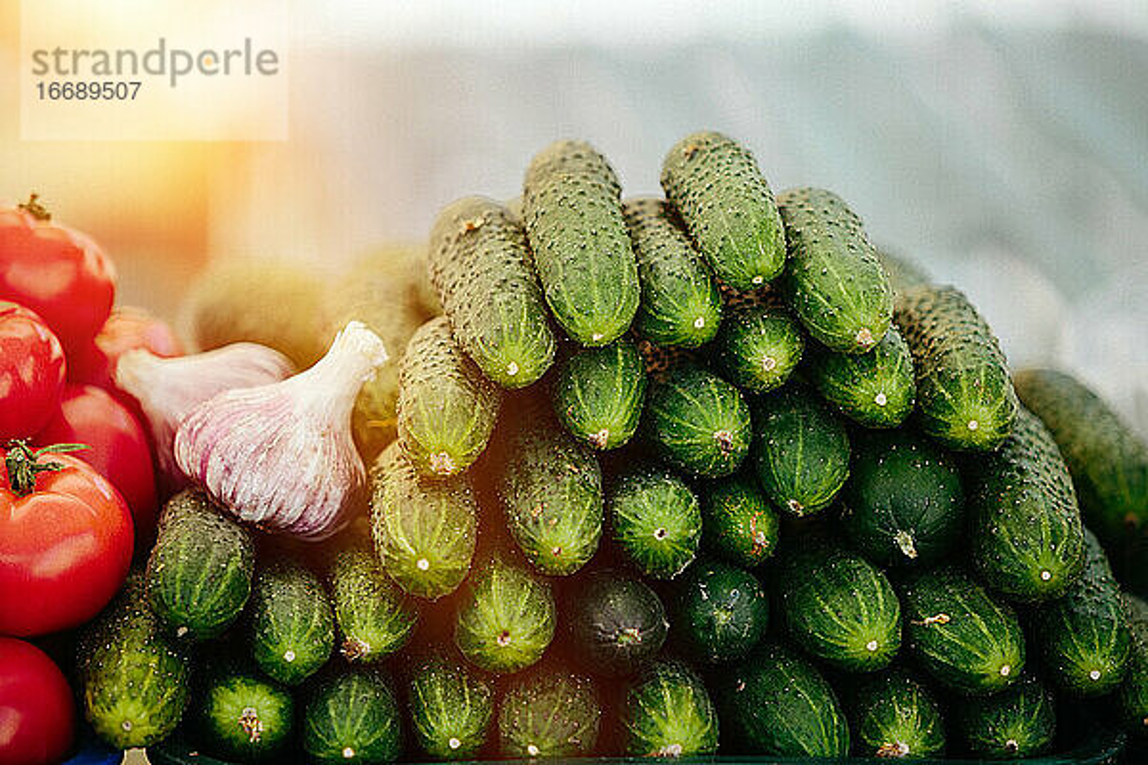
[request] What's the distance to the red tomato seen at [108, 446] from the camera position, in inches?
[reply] roughly 22.8 inches
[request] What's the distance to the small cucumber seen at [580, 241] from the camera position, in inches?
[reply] roughly 21.6 inches
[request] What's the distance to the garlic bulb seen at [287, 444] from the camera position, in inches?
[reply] roughly 21.7 inches
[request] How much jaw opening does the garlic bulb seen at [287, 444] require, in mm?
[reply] roughly 56 millimetres
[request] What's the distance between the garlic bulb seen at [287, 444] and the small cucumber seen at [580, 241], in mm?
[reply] roughly 120 millimetres
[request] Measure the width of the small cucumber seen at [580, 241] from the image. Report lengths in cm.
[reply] roughly 3.2 centimetres
